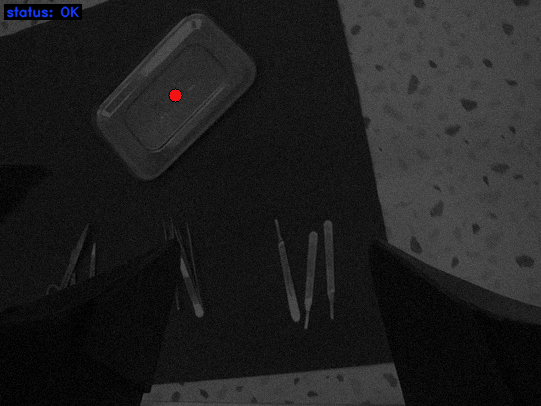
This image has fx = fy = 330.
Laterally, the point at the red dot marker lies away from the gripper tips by 15.3 cm left.
